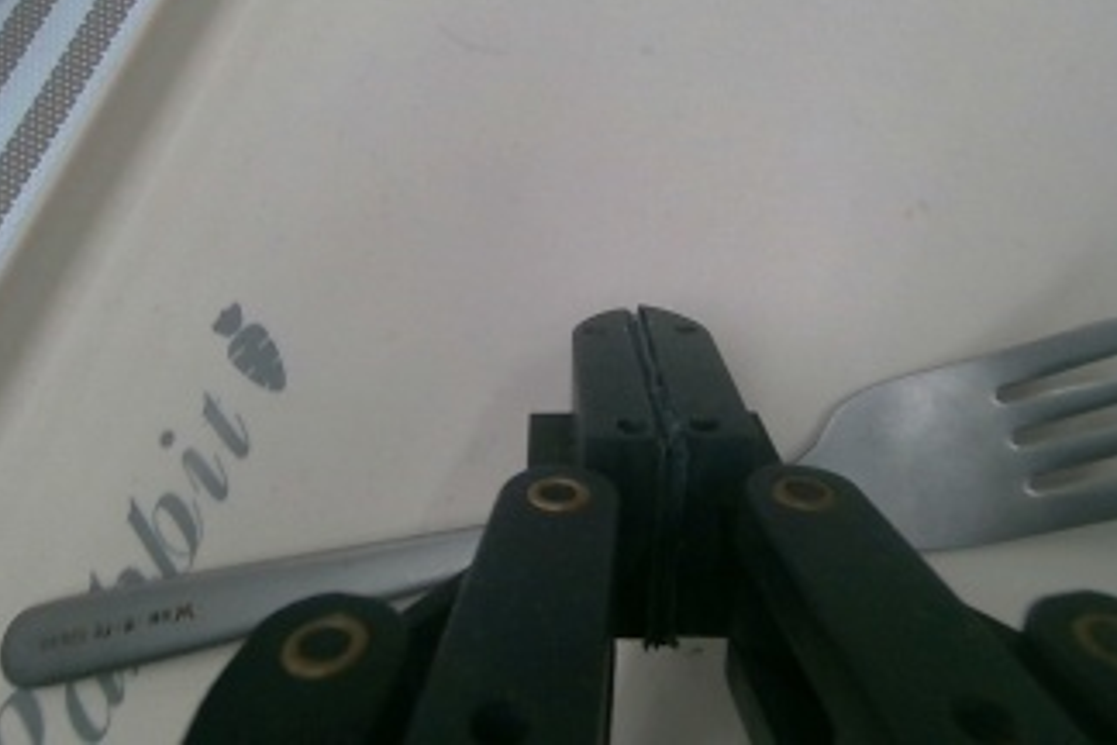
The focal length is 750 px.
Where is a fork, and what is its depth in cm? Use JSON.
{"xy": [922, 439], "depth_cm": 10.3}
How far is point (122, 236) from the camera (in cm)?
14.5
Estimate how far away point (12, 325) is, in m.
0.138
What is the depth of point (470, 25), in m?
0.141
